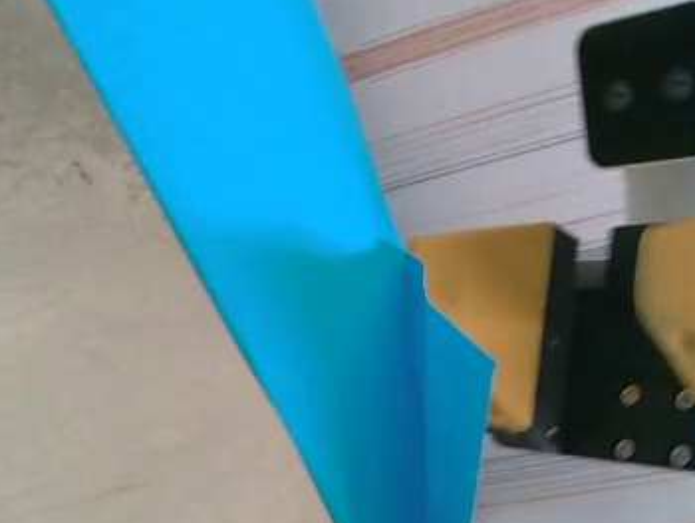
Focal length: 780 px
The camera's distance to the surface at 134,440 is greater than its distance to the surface at 690,225 by 0.219 meters.
The surface at 50,297 and the surface at 566,281 differ in depth, and the closer of them is the surface at 566,281.
The surface at 92,325 lies at roughly 0.342 meters from the camera.
Looking through the camera, the surface at 600,390 is about 0.205 meters away.
The estimated depth of the surface at 664,48 from the camera is 0.203 meters.
